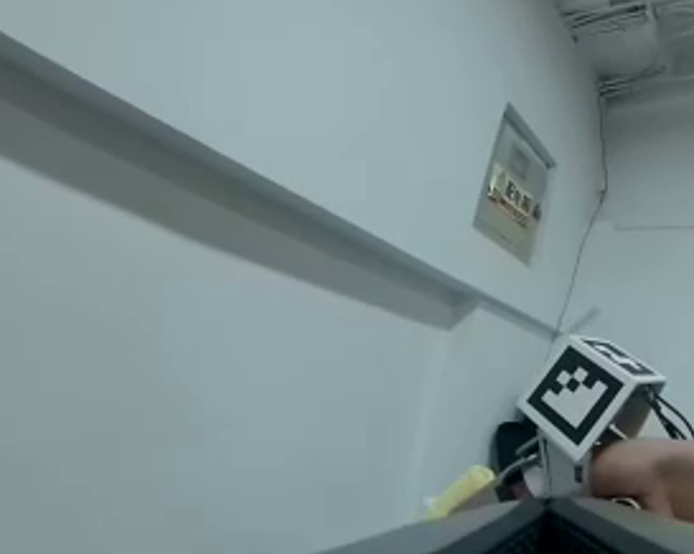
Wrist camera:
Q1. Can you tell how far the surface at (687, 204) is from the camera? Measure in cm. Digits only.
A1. 138

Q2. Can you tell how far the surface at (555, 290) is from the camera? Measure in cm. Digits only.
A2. 162

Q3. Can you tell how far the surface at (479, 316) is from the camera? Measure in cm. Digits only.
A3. 140

